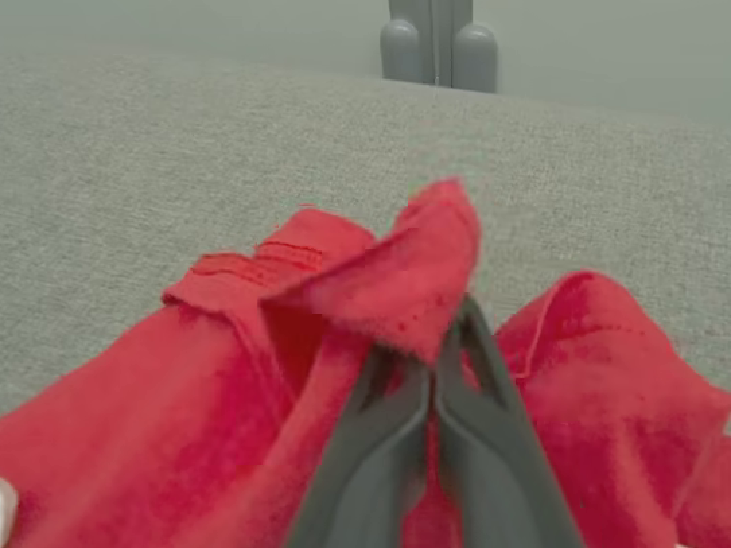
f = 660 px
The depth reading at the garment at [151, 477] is 14.5 cm.
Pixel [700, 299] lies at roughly 19.4 cm from the camera.
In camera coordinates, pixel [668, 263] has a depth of 20.6 cm.
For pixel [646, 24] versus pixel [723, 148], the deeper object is pixel [646, 24].
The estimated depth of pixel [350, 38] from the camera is 61.6 cm.
